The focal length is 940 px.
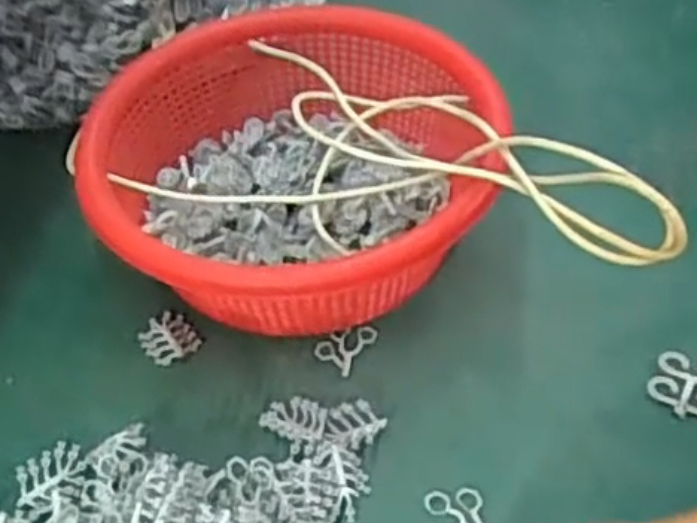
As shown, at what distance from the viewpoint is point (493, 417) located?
18.49 inches

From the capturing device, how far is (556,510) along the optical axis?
1.427ft

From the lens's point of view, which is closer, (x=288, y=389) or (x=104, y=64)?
(x=288, y=389)

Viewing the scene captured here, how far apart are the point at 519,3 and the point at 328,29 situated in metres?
0.20

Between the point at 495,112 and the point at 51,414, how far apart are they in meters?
0.29

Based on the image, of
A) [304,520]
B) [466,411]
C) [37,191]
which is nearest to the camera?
[304,520]

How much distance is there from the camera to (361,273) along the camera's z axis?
436 mm

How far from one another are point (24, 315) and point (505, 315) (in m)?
0.28

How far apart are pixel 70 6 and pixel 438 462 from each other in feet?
1.21

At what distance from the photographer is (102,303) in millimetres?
543

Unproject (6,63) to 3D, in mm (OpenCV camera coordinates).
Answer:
(-228, -132, 627)

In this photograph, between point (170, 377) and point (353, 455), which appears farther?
point (170, 377)

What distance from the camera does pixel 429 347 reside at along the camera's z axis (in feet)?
1.66

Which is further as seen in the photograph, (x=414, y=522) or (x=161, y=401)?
(x=161, y=401)

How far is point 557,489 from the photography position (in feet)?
1.45

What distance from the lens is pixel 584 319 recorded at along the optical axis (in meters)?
0.51

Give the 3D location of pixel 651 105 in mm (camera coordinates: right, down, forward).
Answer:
(197, -101, 612)

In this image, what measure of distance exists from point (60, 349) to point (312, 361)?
143 millimetres

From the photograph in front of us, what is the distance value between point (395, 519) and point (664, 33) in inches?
16.17

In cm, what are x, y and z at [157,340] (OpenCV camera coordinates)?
(-10.5, 4.3, 51.5)

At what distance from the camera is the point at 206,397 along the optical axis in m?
0.50

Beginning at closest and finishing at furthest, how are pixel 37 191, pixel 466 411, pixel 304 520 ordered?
pixel 304 520, pixel 466 411, pixel 37 191

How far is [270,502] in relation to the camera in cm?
42.3
